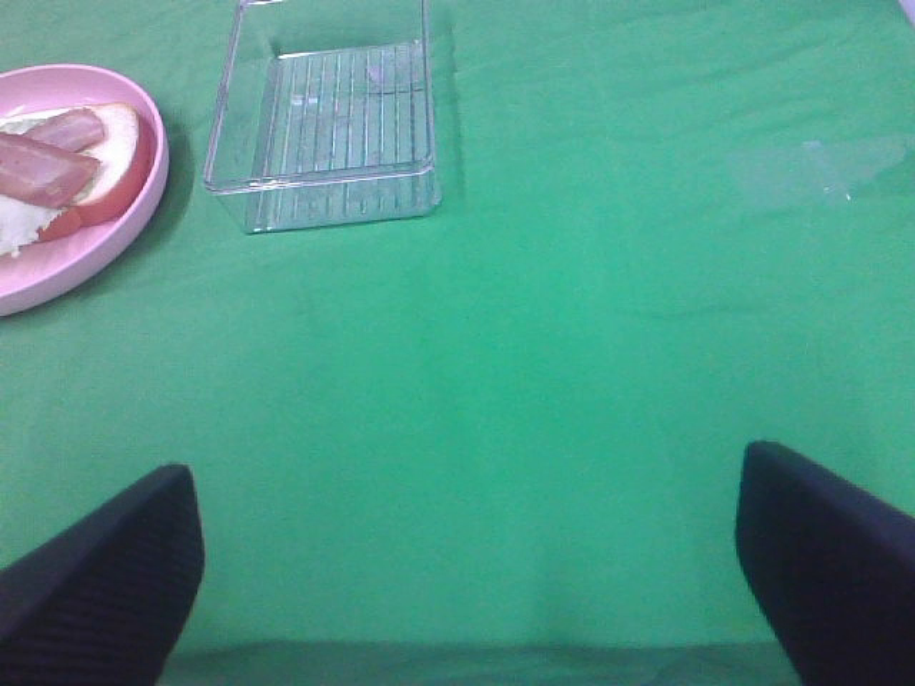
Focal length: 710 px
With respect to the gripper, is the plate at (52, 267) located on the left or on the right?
Left.
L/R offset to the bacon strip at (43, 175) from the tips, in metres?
Left by 0.243 m.
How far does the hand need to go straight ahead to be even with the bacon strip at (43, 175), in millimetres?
342 mm.
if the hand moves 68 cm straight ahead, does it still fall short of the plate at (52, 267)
No.
